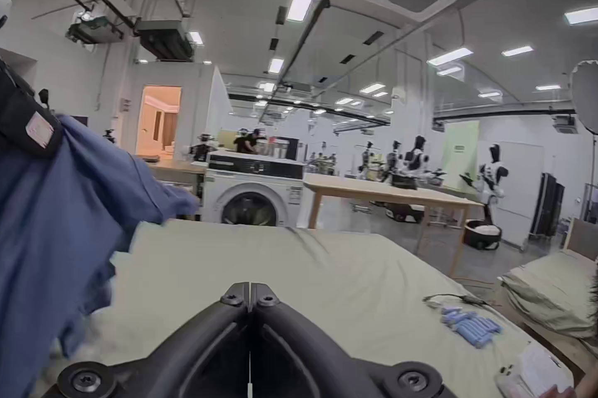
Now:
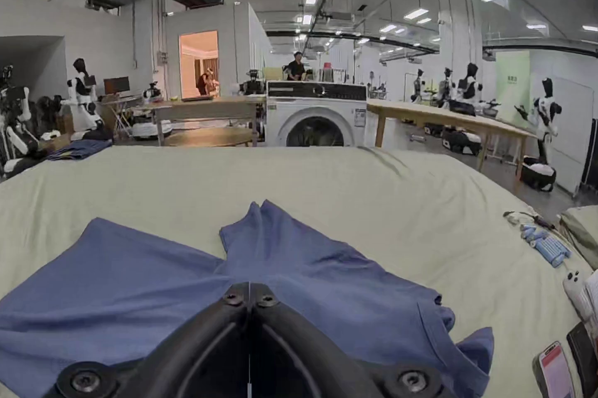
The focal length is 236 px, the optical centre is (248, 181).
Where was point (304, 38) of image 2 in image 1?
[264, 104]
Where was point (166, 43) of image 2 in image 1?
[131, 91]
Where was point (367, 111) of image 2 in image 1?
[303, 189]
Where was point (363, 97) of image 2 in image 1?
[300, 175]
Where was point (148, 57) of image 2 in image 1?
[111, 102]
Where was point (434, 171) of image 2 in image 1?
[357, 256]
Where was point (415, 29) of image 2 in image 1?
[370, 102]
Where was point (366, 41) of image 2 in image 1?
[322, 112]
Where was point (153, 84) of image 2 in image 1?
[109, 132]
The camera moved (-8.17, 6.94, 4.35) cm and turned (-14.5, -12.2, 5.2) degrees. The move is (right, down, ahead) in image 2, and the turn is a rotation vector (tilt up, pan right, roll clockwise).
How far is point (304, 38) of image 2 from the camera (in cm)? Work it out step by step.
Match in image 1: (264, 104)
Lens distortion: too large to triangulate
Estimated depth ≈ 698.8 cm
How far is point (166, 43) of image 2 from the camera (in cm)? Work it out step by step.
Match in image 1: (131, 91)
Lens distortion: too large to triangulate
Estimated depth ≈ 557.5 cm
